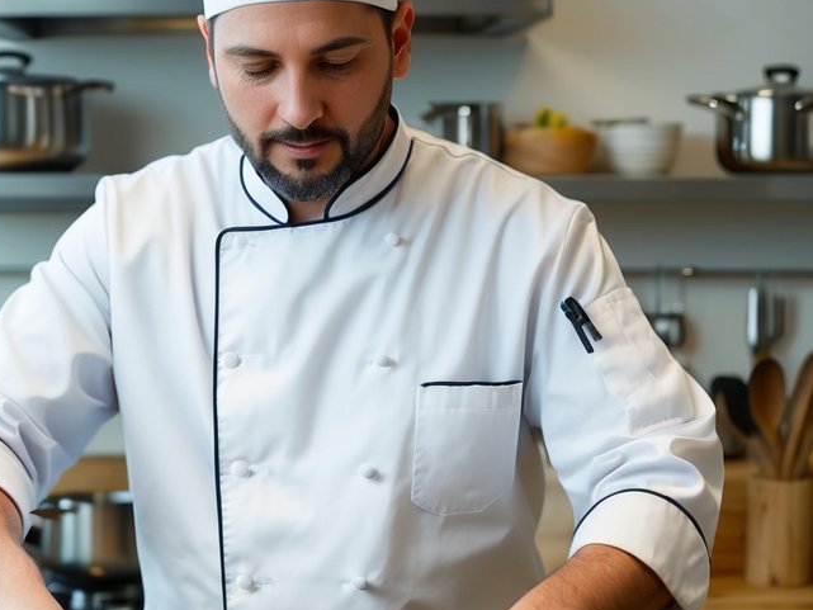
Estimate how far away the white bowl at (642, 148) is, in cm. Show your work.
Endpoints: (593, 128), (681, 128)
True size ~ 16.8 cm
Apparent size = 681 - 593 = 88 px
Focal length ~ 1670 px
Depth = focal length * true size / apparent size = 1670 * 16.8 / 88 = 318.8 cm
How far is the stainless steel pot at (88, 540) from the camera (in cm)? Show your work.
Endpoints: (38, 536), (135, 536)
True size ~ 16.8 cm
Apparent size = 135 - 38 = 97 px
Depth = focal length * true size / apparent size = 1670 * 16.8 / 97 = 289.2 cm
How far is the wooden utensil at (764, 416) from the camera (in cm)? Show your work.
Endpoints: (767, 356), (767, 473)
True size ~ 21.8 cm
Apparent size = 473 - 356 = 117 px
Depth = focal length * true size / apparent size = 1670 * 21.8 / 117 = 311.2 cm
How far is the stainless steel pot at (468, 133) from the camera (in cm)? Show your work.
Endpoints: (421, 116), (503, 148)
True size ~ 16.6 cm
Apparent size = sqrt((503 - 421)**2 + (148 - 116)**2) = 88 px
Depth = focal length * true size / apparent size = 1670 * 16.6 / 88 = 315.0 cm
